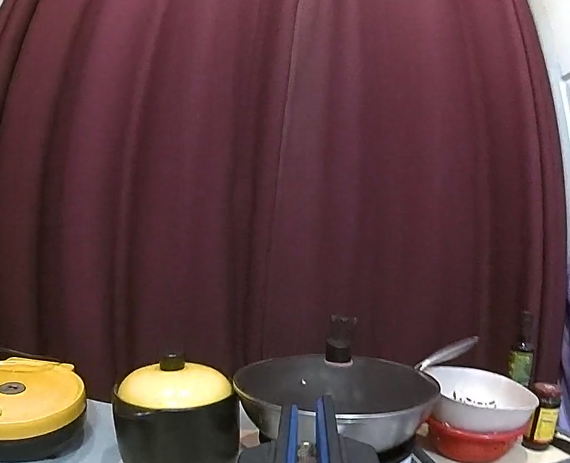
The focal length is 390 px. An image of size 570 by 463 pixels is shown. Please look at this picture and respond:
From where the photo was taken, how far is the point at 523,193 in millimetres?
877

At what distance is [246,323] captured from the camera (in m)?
0.94

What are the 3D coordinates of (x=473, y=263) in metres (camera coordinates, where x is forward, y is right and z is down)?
(0.984, 0.523, 0.072)

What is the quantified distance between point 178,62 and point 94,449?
91.7 centimetres

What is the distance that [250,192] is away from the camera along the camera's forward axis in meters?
0.96

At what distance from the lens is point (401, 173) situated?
97.5 centimetres

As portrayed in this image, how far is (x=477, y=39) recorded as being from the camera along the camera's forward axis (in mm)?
1016

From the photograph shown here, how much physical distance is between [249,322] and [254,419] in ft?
1.45

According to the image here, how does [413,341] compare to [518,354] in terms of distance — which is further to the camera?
[413,341]

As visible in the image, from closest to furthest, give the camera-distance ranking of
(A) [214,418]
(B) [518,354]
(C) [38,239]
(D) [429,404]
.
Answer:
(D) [429,404], (A) [214,418], (B) [518,354], (C) [38,239]

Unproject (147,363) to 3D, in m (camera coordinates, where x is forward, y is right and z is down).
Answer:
(0.889, -0.351, 0.318)

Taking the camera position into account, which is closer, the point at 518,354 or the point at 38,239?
the point at 518,354

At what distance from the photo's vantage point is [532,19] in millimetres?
933

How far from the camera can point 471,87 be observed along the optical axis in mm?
1021

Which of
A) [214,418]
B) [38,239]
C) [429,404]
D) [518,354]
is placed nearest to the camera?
[429,404]

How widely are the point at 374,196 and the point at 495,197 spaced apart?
0.36 metres

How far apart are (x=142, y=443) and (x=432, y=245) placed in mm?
810

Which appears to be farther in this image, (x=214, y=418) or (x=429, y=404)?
(x=214, y=418)

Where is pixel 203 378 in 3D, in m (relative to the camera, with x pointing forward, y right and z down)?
(0.558, -0.129, 0.223)

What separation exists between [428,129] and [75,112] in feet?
3.04

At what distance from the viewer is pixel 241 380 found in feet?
1.84

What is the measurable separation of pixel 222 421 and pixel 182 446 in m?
0.08

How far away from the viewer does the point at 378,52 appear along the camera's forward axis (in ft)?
3.22
